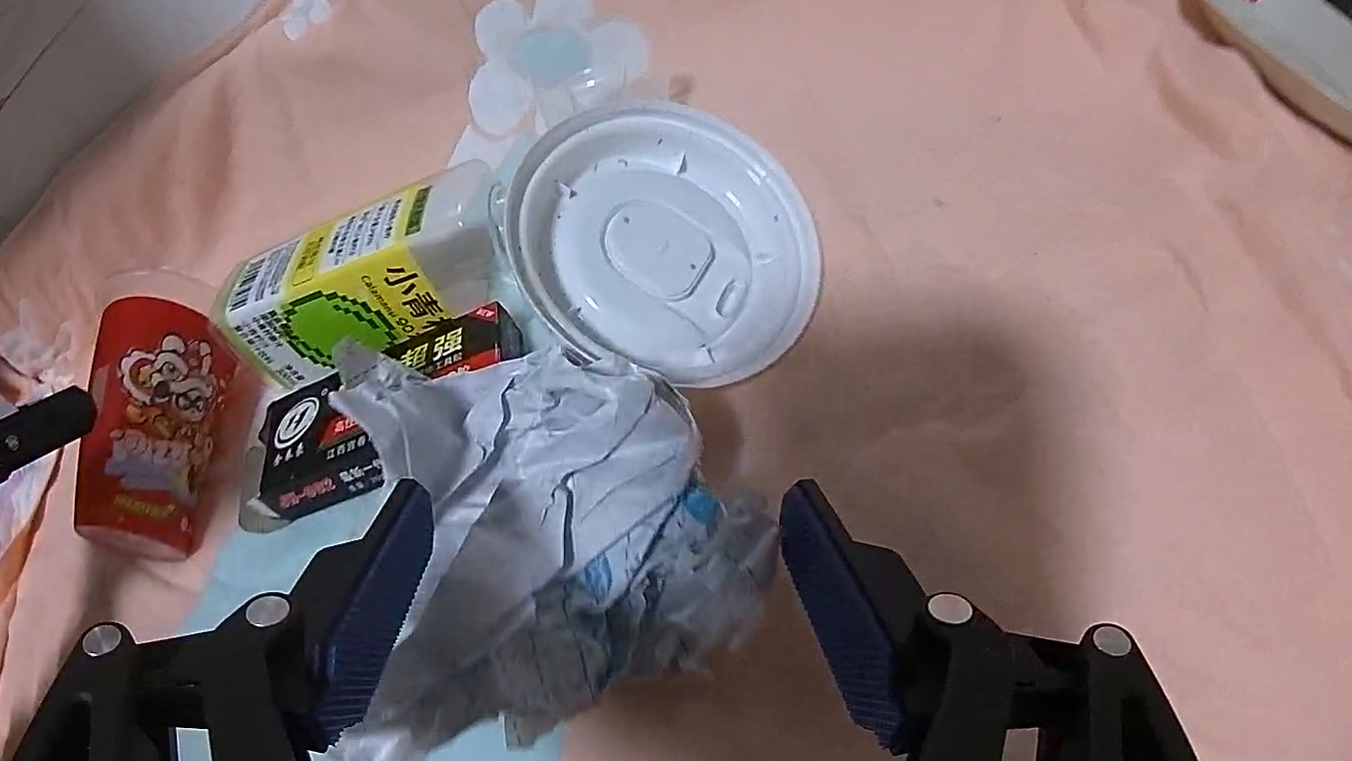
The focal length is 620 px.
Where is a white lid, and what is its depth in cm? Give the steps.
Position in the image: (660, 241)
Edge pixels: (508, 184), (818, 293)
Size in the image = sqrt((818 - 508)^2 + (293 - 184)^2) = 329 px
Actual size: about 9.9 cm
Depth = focal length * actual size / size in the image = 620 * 9.9 / 329 = 18.7 cm
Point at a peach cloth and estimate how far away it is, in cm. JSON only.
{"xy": [1098, 362], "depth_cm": 12.8}
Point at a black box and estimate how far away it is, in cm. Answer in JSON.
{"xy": [322, 461], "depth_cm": 19.3}
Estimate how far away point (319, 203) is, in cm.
32.9
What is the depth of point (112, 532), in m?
0.179
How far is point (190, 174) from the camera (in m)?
0.316
